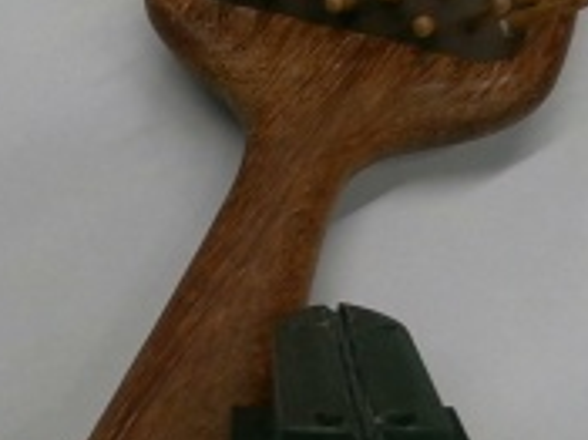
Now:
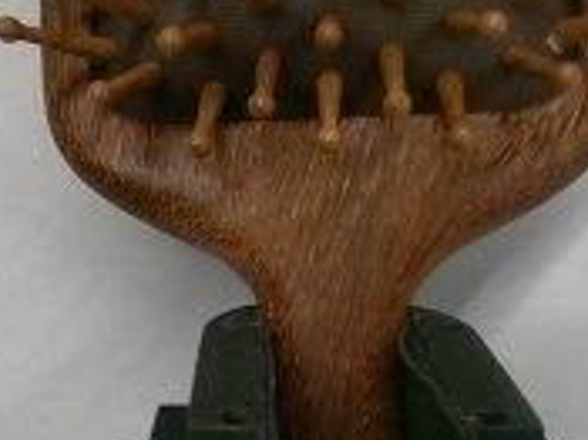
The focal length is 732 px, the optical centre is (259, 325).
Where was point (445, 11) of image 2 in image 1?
out of view
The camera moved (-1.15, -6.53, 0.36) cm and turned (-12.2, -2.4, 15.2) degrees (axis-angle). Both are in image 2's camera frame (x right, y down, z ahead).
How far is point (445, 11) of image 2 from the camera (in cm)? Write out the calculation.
In image 1: out of view, so can't triangulate
Depth by eye ≈ 8.3 cm
